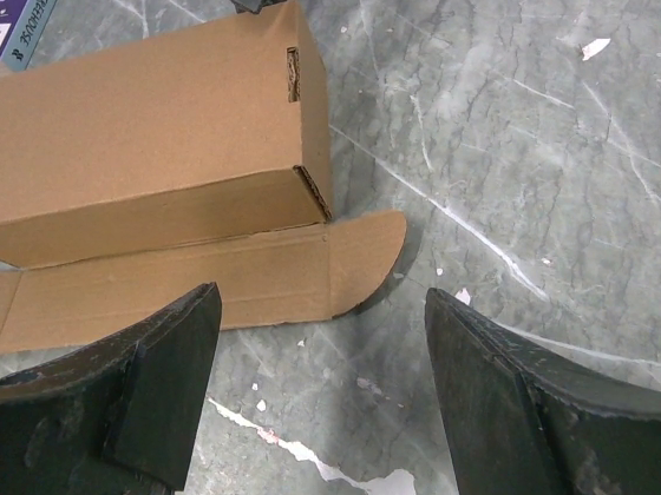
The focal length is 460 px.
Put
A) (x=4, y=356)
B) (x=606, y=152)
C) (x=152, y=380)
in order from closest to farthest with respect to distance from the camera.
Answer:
(x=152, y=380) → (x=606, y=152) → (x=4, y=356)

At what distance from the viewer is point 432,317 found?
0.472ft

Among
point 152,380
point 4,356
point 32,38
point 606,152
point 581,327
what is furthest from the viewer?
point 32,38

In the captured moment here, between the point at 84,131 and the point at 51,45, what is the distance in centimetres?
17.5

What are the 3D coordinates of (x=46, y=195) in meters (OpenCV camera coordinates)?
(-0.125, -0.023, 0.200)

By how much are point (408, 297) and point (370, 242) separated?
3.0cm

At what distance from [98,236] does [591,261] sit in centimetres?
22.0

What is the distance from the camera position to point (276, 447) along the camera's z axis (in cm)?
19.0

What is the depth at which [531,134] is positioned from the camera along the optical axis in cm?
21.4

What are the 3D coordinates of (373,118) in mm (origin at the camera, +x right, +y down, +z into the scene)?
(22, -67, 238)

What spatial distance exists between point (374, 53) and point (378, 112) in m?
0.040

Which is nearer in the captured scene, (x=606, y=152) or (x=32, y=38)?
(x=606, y=152)

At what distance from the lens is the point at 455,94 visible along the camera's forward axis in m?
0.232

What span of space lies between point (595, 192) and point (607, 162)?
16 mm

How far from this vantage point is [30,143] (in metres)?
0.216

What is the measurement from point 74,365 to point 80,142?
0.160 metres

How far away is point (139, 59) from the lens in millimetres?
220

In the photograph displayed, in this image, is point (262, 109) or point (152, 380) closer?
point (152, 380)

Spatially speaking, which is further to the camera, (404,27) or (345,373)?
(404,27)

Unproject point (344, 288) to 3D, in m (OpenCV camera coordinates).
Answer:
(0.006, 0.018, 0.202)

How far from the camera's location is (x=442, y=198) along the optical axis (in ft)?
0.697

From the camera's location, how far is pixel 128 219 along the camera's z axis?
206 mm

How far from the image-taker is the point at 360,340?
0.198 meters
